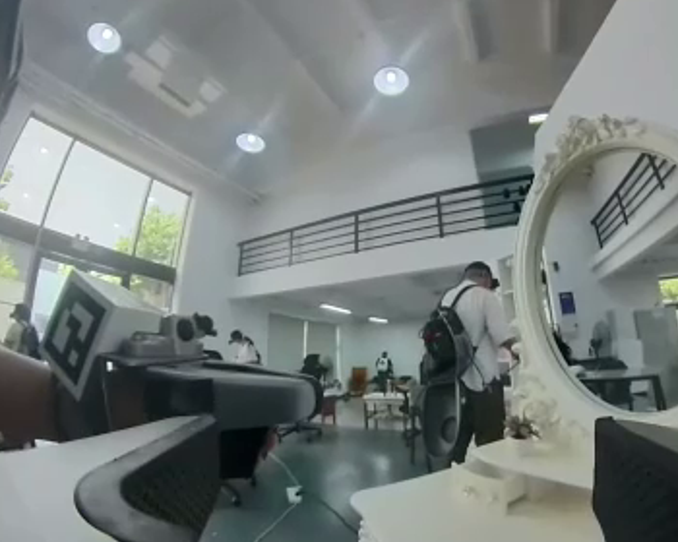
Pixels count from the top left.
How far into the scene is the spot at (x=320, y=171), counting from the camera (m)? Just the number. 5.95
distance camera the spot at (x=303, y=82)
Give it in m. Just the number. 4.32
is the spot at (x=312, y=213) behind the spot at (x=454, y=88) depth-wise yes
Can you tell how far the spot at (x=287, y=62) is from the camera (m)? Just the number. 4.04
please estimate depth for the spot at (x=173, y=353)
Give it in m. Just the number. 0.21
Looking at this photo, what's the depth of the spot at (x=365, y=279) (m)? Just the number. 4.69
